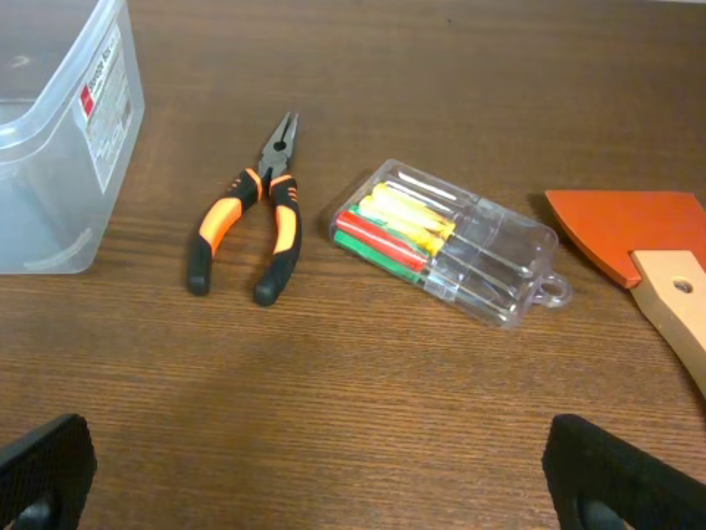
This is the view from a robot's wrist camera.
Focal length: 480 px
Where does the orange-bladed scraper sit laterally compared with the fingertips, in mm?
196 millimetres right.
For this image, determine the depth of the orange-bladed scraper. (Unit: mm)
Approx. 283 millimetres.
